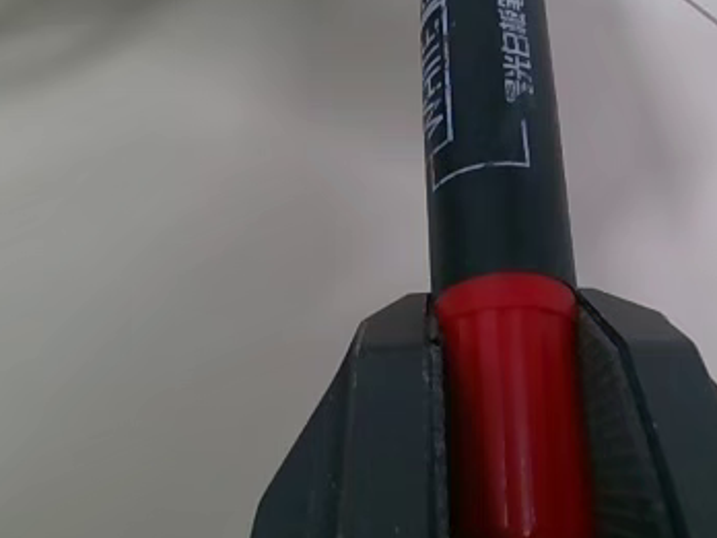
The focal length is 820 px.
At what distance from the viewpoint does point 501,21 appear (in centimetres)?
10.7

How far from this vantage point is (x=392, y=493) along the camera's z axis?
62mm

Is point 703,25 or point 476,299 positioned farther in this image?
point 703,25

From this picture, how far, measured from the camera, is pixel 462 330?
0.288 ft

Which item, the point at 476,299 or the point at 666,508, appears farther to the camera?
the point at 476,299

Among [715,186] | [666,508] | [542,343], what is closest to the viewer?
[666,508]

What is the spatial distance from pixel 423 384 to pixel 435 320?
0.061 feet

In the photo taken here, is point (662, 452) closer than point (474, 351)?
Yes

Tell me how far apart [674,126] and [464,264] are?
185mm

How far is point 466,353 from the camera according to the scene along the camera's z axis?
8.6 cm

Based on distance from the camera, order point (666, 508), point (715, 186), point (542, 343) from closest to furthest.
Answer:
1. point (666, 508)
2. point (542, 343)
3. point (715, 186)

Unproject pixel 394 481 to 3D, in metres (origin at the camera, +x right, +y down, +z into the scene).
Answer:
(0.003, 0.016, 0.063)

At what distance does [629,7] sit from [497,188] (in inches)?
8.52

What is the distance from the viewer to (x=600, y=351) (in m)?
0.079

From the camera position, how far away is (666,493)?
0.198 feet

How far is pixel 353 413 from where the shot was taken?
70 mm

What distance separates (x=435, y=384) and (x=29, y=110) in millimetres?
161

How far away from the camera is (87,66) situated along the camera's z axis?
0.211 meters

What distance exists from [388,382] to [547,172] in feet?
0.129

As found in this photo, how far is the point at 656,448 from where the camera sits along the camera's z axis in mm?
64

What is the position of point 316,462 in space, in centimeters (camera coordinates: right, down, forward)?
(-0.3, 1.6, 6.9)

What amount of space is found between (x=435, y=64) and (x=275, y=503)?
65mm

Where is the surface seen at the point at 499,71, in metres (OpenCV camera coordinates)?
(0.018, -0.025, 0.103)
